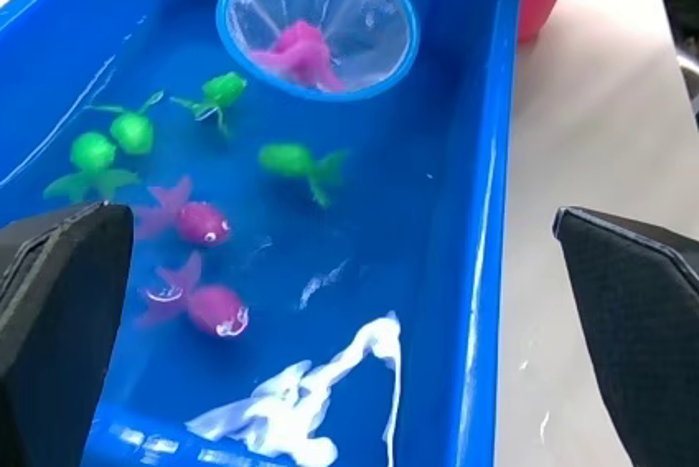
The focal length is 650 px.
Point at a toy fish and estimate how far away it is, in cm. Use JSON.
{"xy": [290, 160], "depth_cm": 27.0}
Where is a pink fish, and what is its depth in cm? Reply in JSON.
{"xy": [203, 226], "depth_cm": 24.7}
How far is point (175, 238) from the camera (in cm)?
25.1
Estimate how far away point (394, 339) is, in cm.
23.1
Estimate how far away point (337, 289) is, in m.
0.243
